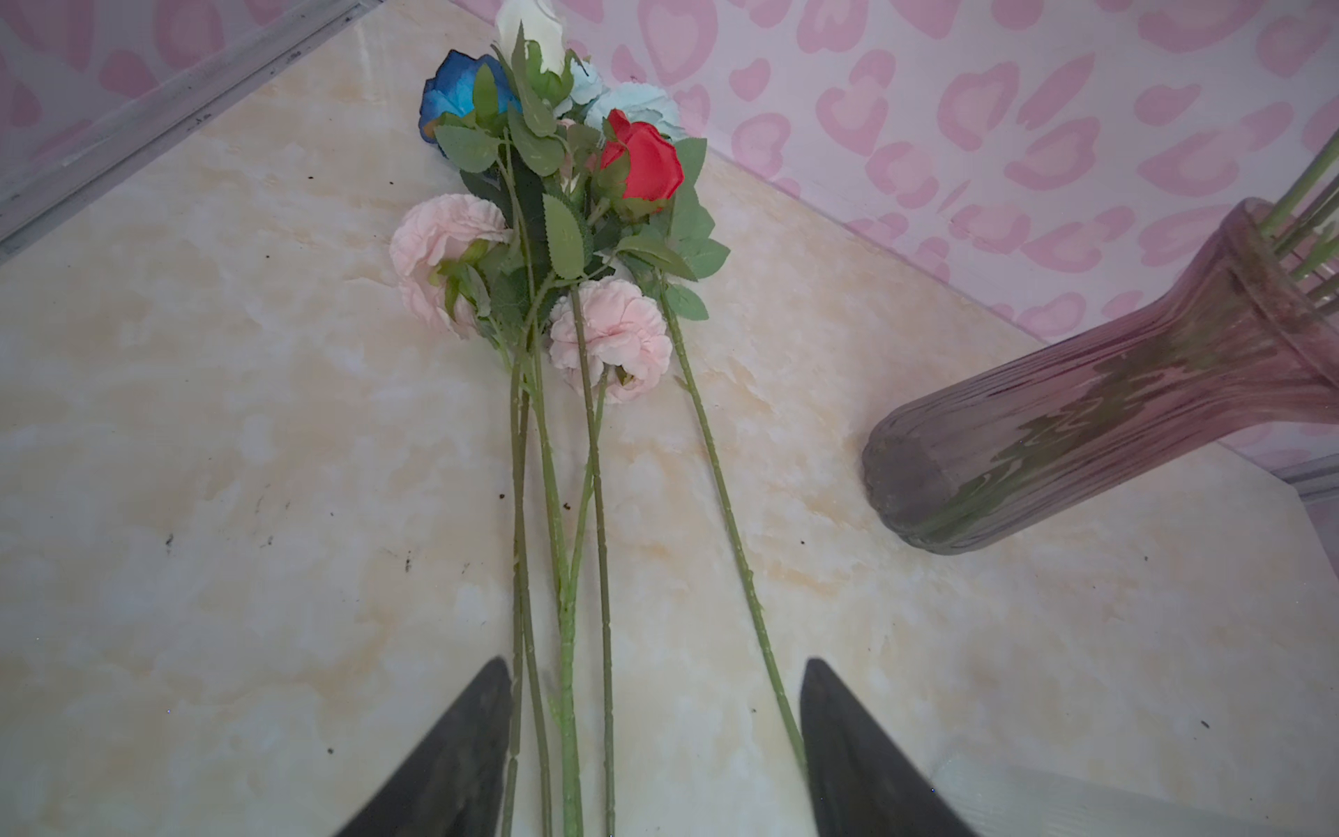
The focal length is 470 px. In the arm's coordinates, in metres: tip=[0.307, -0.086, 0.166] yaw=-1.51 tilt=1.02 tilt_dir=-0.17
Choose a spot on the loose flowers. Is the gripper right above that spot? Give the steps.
Loose flowers: at (565, 239)
Going straight down, the gripper lands at: (532, 696)
Offset right in the picture ≈ -0.015 m (as if seen from straight overhead; perspective puts the point's pixel right of the landing spot)
Offset up in the picture ≈ 0.208 m
Picture right, in the arm's axes = (cos(yaw), sin(yaw)) = (cos(-1.51), sin(-1.51)) = (0.061, -0.998)
Picture up, in the arm's axes = (-sin(yaw), cos(yaw)) = (0.998, 0.061)
Move = offset right × picture right + offset up × picture up = -0.015 × (0.061, -0.998) + 0.208 × (0.998, 0.061) = (0.207, 0.028) m
New position = tip + move = (0.307, -0.086) + (0.207, 0.028) = (0.514, -0.058) m
Distance to move = √(0.207² + 0.028²) = 0.209 m
Lined up (within 0.02 m)? 0.209 ≥ 0.02, so no
